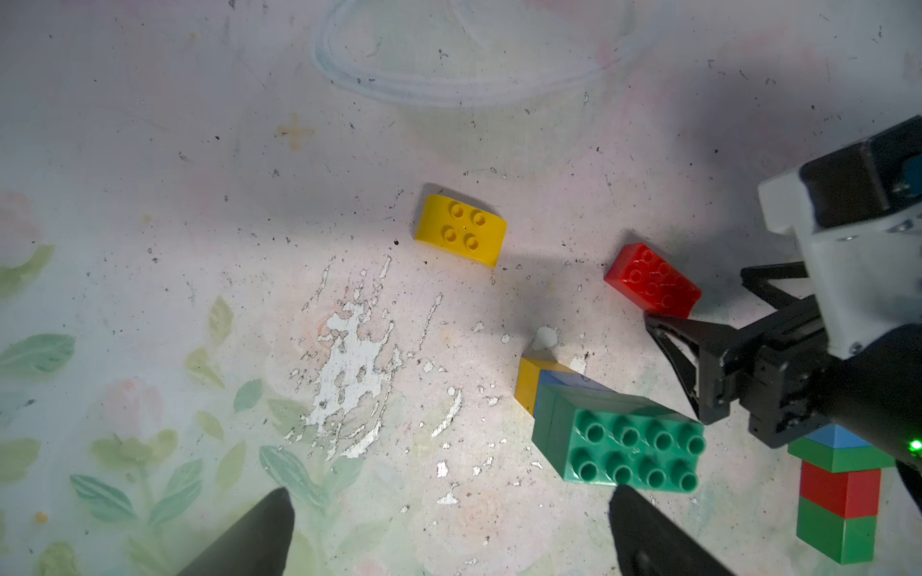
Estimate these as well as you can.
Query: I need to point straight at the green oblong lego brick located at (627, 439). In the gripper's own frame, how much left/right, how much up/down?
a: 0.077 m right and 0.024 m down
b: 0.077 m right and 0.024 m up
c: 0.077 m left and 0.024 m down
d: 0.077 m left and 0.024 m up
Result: a
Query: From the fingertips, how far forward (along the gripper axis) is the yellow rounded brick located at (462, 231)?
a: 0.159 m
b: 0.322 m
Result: a
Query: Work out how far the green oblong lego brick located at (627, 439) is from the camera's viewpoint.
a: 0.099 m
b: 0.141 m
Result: b
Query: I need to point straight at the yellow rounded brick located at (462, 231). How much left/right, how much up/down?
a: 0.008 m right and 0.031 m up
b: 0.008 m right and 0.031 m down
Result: a
